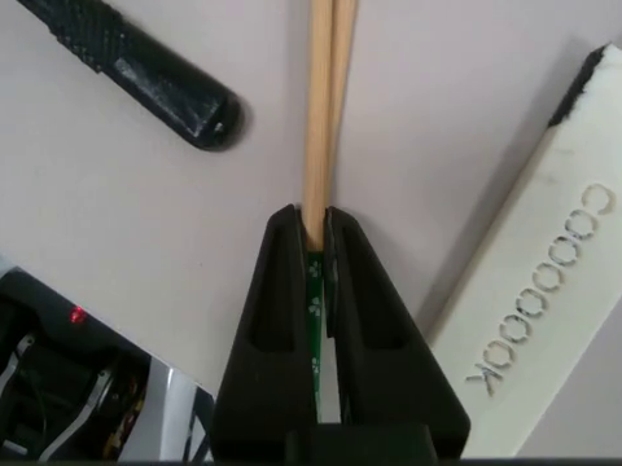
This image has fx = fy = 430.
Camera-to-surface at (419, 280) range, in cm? 14.4 centimetres
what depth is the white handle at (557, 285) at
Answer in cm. 13.2 centimetres
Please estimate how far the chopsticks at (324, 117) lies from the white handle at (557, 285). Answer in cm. 8.6 centimetres
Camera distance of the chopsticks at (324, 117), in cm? 12.5 centimetres
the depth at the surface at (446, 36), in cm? 13.5 centimetres
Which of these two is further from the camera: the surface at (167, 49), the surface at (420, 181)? the surface at (420, 181)
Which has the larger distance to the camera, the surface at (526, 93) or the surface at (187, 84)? the surface at (526, 93)
